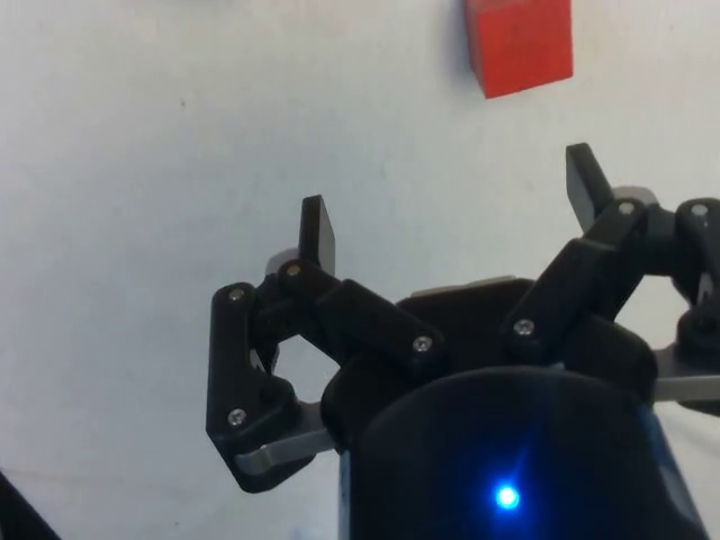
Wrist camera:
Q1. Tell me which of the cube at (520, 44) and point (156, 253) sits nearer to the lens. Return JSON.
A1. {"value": "cube at (520, 44)"}

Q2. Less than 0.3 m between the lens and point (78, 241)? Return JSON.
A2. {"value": false}

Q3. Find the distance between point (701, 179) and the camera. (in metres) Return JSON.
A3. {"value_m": 0.482}

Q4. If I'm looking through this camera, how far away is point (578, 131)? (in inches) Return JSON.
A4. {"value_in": 17.8}

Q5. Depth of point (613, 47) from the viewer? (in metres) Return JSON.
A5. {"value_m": 0.419}

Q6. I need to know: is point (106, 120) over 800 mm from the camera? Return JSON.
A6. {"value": false}

